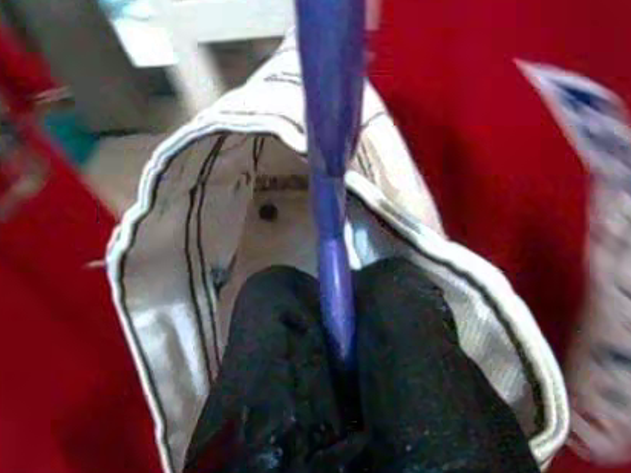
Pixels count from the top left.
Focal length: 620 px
Question: What's the depth to the blue shaft near (330, 110)?
A: 14.6 centimeters
B: 28.8 centimeters
C: 7.4 centimeters
D: 56.8 centimeters
Answer: C

Question: Of point (535, 463) and point (521, 368), which sits deeper in the scene?
A: point (535, 463)
B: point (521, 368)
Answer: B

Question: which is deeper point (334, 264) or point (166, 149)
A: point (334, 264)
B: point (166, 149)
Answer: B

Question: Which is nearest the camera out of point (123, 250) and point (372, 199)?
A: point (123, 250)
B: point (372, 199)
Answer: B

